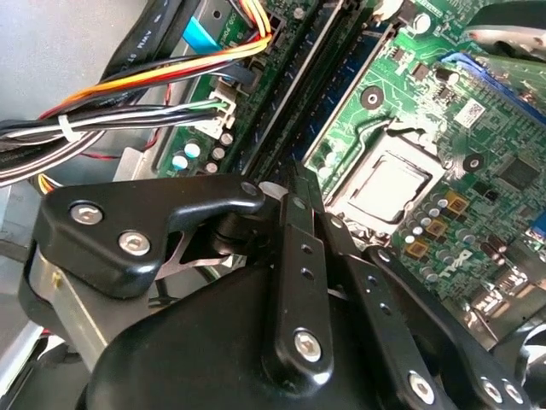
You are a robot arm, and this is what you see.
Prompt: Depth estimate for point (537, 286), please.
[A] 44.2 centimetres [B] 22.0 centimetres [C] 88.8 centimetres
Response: [B]

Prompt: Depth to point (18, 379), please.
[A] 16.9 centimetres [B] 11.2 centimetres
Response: [A]

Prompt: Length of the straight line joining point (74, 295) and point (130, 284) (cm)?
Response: 1.1 centimetres

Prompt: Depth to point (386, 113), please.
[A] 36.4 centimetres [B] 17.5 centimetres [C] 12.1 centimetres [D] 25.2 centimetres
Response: [B]

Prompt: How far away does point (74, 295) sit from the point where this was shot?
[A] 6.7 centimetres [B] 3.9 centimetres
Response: [A]

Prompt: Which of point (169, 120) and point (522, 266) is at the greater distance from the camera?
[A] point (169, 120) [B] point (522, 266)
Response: [B]

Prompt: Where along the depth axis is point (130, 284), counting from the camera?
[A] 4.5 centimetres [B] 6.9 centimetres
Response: [B]

